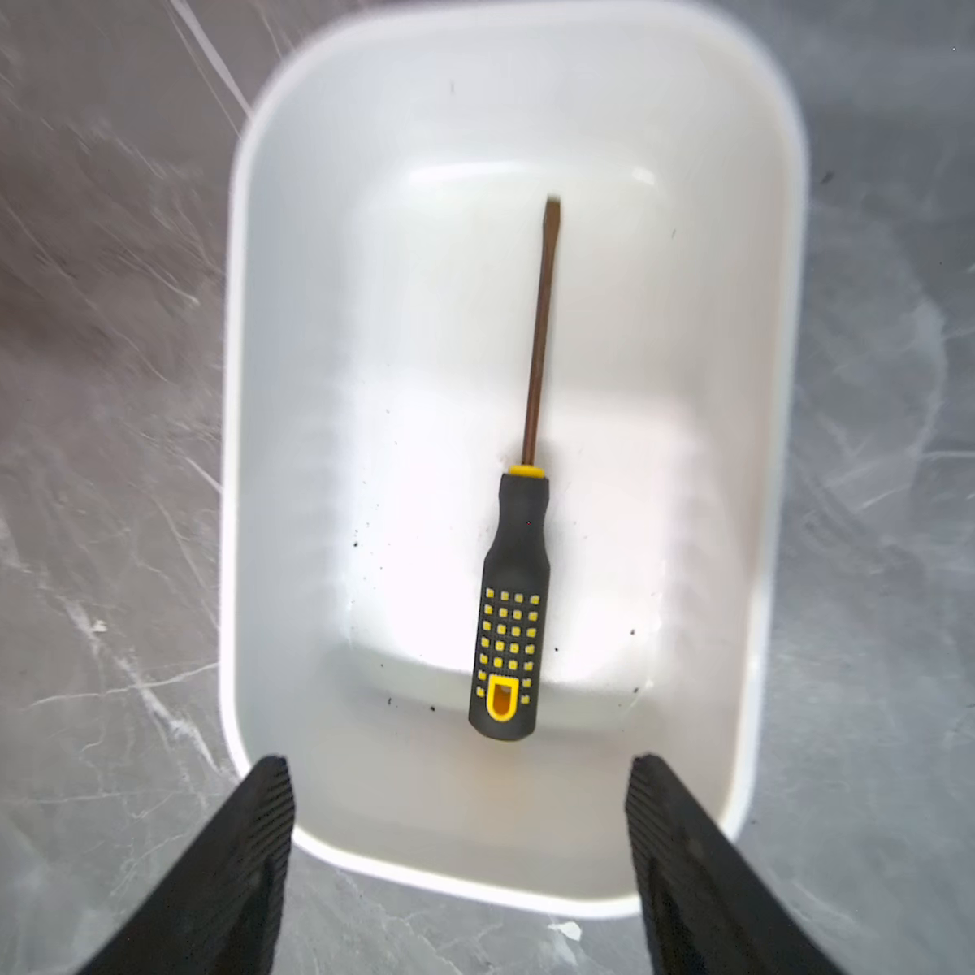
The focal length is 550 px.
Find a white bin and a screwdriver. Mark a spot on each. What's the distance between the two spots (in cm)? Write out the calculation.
White bin: pixel (431, 116), depth: about 19.3 cm
Screwdriver: pixel (513, 594), depth: about 19.8 cm
Difference in the image plane: about 16.1 cm
Depth difference = 19.8 - 19.3 = 0.5 cm
Distance = sqrt(difference in the image plane^2 + depth difference^2) = sqrt(16.1^2 + 0.5^2) = 16.1 cm
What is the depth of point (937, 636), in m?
0.200
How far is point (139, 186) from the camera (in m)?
0.250
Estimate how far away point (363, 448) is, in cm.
23.3
